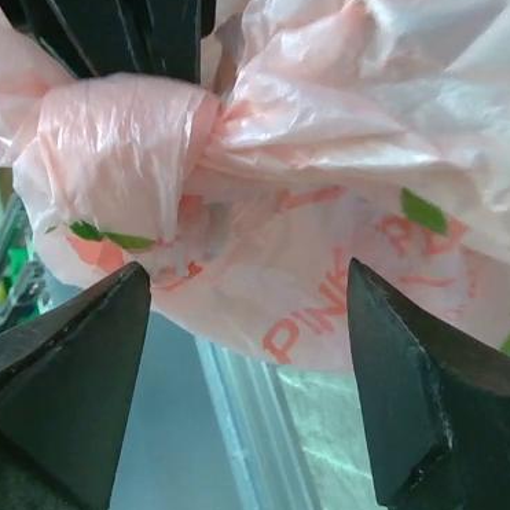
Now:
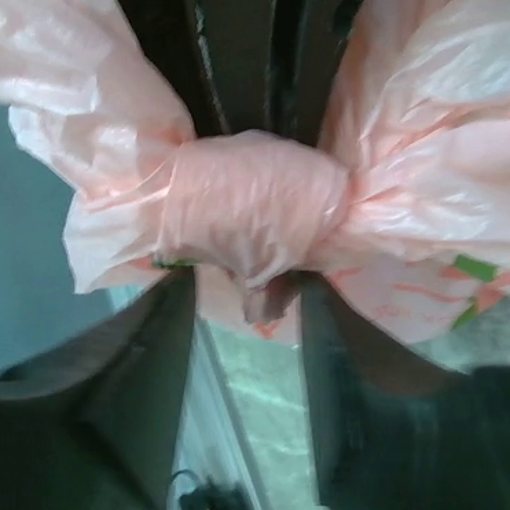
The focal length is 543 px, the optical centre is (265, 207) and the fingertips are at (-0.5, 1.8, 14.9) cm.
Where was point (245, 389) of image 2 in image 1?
[317, 455]
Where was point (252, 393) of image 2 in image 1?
[324, 459]
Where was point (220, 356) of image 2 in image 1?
[294, 419]
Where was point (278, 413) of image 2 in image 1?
[350, 481]
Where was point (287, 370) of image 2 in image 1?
[356, 432]
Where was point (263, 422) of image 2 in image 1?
[337, 492]
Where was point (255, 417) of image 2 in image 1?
[328, 486]
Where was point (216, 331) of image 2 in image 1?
[288, 390]
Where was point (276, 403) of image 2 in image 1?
[348, 470]
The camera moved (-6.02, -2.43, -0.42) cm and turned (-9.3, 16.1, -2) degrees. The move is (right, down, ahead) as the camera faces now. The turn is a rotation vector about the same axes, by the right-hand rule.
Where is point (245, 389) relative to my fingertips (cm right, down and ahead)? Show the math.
Same point in image 1: (317, 455)
Lens distortion: small
With the camera's turn undone = (317, 455) rotated by (9.3, -16.1, 2) degrees = (157, 356)
Parallax in x = 157 - 245 = -88 px
Pixels from centre = 157 - 265 = -108 px
Depth = (focal length * move right - pixels from centre * move ahead) / parallax = (543 * (-6.02) - (-108) * (-0.42)) / (-88) = (-3268.86 - 45.36) / (-88) = -3314.22 / (-88) = 37.7 cm
Right of the camera = (x - centre x) * depth / focal length = (245 - 265) * 37.7 / 543 = -1.4 cm
Down from the camera = (y - centre y) * depth / focal length = (389 - 207) * 37.7 / 543 = 12.6 cm
From the fingertips = (right, down, depth) - fingertips = (-1.4, 12.6, 37.7) - (-0.5, 1.8, 14.9) = (-0.9, 10.8, 22.8) cm
If I closed now, would that point be between the fingertips? no
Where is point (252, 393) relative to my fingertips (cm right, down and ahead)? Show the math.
Same point in image 1: (324, 459)
Lens distortion: small
With the camera's turn undone = (324, 459) rotated by (9.3, -16.1, 2) degrees = (164, 359)
Parallax in x = 164 - 252 = -88 px
Pixels from centre = 164 - 265 = -101 px
Depth = (focal length * move right - pixels from centre * move ahead) / parallax = (543 * (-6.02) - (-101) * (-0.42)) / (-88) = (-3268.86 - 42.42) / (-88) = -3311.28 / (-88) = 37.6 cm
Right of the camera = (x - centre x) * depth / focal length = (252 - 265) * 37.6 / 543 = -0.9 cm
Down from the camera = (y - centre y) * depth / focal length = (393 - 207) * 37.6 / 543 = 12.9 cm
From the fingertips = (right, down, depth) - fingertips = (-0.9, 12.9, 37.6) - (-0.5, 1.8, 14.9) = (-0.4, 11.1, 22.7) cm
If I closed now, would that point be between the fingertips? no
